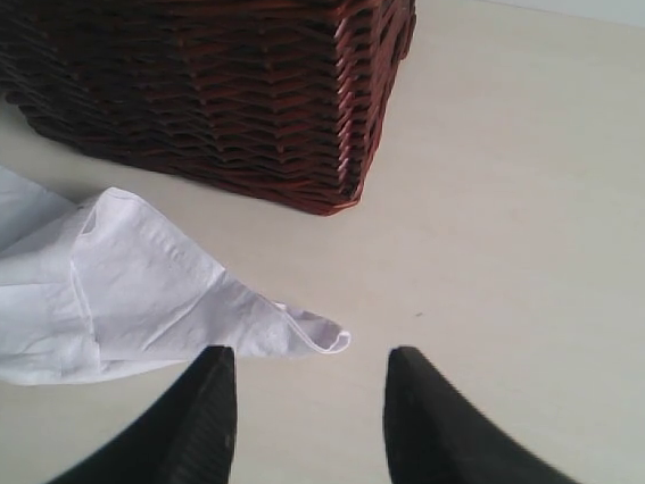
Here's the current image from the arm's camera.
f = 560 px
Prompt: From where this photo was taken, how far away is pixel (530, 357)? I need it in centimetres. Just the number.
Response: 38.3

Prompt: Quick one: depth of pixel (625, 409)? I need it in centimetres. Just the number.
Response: 36.7

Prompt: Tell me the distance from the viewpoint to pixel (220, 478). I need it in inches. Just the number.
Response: 4.0

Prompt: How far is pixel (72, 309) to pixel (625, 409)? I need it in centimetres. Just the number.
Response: 38.1

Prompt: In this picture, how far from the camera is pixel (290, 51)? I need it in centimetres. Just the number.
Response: 27.3

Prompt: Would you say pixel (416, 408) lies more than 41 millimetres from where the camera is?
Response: yep

